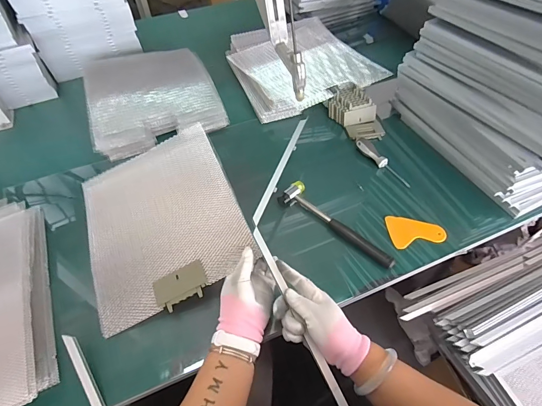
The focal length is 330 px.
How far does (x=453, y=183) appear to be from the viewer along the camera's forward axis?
71.1 centimetres

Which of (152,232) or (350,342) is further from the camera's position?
(152,232)

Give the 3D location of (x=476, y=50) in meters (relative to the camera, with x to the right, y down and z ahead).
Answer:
(0.352, -0.261, 0.564)

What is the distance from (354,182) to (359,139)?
272 millimetres

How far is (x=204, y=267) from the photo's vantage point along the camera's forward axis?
1.702 ft

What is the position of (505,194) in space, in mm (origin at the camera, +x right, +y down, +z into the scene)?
(431, -14, 598)

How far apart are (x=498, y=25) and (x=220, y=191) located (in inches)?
20.66

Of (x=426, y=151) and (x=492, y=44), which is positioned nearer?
(x=492, y=44)

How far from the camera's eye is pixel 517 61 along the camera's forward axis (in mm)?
521

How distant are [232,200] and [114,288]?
242 millimetres

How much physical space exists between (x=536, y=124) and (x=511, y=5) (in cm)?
18.6

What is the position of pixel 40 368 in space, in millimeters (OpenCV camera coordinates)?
(-324, 234, 455)

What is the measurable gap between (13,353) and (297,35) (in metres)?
0.95

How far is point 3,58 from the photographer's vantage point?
765mm

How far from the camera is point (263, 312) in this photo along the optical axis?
0.47 meters

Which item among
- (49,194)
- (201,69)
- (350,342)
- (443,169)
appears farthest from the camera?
(49,194)

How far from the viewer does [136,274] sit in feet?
1.78

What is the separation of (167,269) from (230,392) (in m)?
0.22

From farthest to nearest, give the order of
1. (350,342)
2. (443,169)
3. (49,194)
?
(49,194) > (443,169) > (350,342)

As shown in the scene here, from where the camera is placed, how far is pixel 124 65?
866mm

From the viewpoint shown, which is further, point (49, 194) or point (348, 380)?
point (49, 194)

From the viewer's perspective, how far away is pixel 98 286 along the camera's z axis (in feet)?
1.78

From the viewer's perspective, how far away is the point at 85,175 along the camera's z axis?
103.2 centimetres
